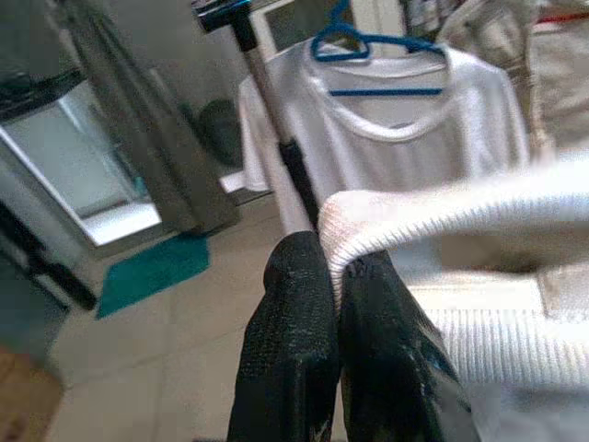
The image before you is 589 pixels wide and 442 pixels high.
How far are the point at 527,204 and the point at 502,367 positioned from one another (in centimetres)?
3.5

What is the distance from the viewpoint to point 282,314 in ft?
0.209

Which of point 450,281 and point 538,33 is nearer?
point 450,281

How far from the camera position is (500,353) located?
0.255 feet

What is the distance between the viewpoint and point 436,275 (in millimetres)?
93

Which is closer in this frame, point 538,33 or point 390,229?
point 390,229

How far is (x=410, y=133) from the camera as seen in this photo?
1.528ft

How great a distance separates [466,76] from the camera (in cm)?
39.7

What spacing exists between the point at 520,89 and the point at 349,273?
616 mm

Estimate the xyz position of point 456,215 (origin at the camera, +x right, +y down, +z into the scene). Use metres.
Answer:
(0.031, -0.001, 0.072)

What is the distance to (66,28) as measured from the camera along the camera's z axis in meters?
1.093

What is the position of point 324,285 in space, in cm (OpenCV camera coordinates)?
(0.5, 1.2, 7.0)

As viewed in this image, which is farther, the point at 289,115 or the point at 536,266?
the point at 289,115

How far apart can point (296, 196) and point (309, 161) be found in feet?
0.193

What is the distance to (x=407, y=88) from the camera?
0.441 m

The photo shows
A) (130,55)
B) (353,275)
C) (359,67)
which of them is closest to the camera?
(353,275)

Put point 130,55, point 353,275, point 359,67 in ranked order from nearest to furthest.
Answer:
point 353,275 → point 359,67 → point 130,55

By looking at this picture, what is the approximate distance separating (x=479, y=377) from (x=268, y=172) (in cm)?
52.9

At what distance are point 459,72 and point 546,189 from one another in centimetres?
38.3

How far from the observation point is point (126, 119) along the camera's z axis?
121.3 centimetres

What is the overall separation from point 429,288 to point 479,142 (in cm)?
39.6

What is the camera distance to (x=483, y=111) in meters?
0.413

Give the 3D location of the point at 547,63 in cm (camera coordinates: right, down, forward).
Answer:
(37.7, -23.7, 55.2)
